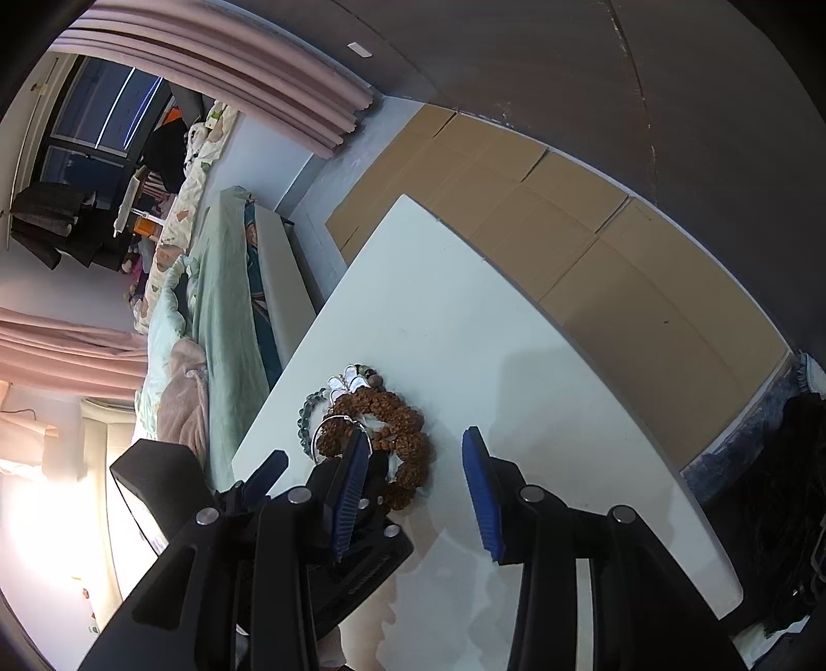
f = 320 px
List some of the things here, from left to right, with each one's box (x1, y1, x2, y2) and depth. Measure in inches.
- bed: [134, 102, 315, 490]; 27.2 in
- brown blanket: [157, 338, 209, 466]; 21.7 in
- black fabric: [173, 272, 192, 331]; 32.2 in
- green bedspread: [187, 186, 269, 491]; 25.6 in
- cardboard sheet: [327, 105, 788, 467]; 16.5 in

